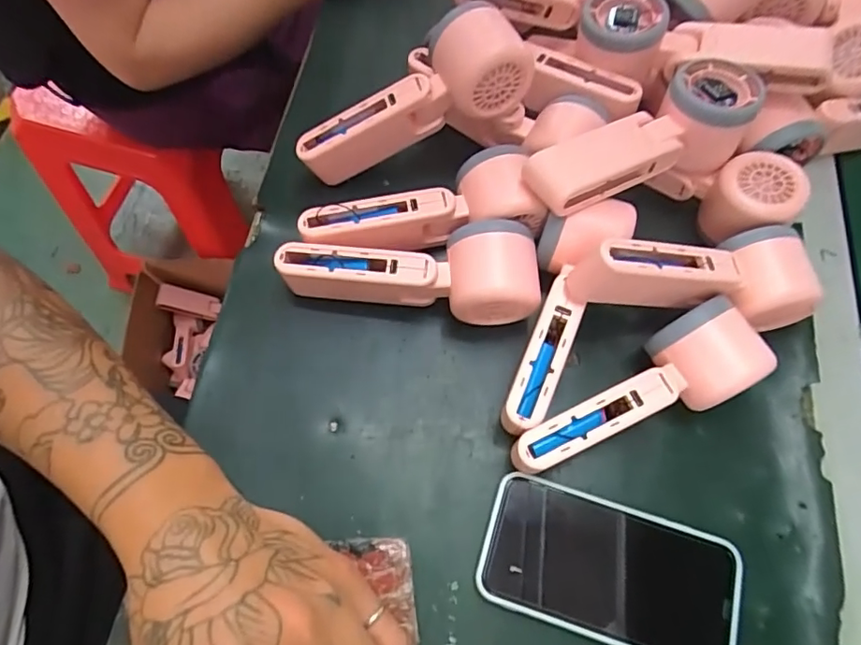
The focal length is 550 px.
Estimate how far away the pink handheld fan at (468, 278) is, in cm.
36.0
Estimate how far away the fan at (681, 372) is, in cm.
33.1
